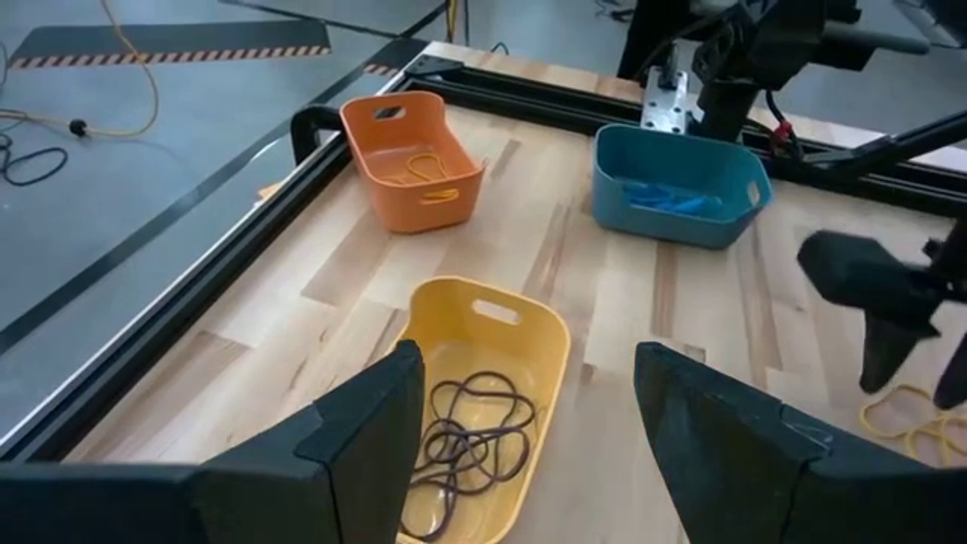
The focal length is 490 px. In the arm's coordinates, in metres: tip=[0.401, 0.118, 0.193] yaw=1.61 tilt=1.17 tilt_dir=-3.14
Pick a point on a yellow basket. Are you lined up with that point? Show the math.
Yellow basket: at (484, 363)
Where the gripper would land if lowered straight down: below the picture
Offset right in the picture ~ 0.000 m
Offset up in the picture ~ 0.140 m
Picture right, in the arm's axes = (cos(yaw), sin(yaw)) = (cos(1.61), sin(1.61)) = (-0.039, 0.999)
Picture up, in the arm's axes = (-sin(yaw), cos(yaw)) = (-0.999, -0.039)
Move = offset right * picture right + offset up * picture up = 0.000 * (-0.039, 0.999) + 0.140 * (-0.999, -0.039) = (-0.140, -0.005) m
Goal = tip + move = (0.401, 0.118) + (-0.140, -0.005) = (0.261, 0.113) m
Distance to move = sqrt((-0.140)**2 + (-0.005)**2) = 0.140 m
Lined up (within 0.02 m)? 0.140 >= 0.02, so no
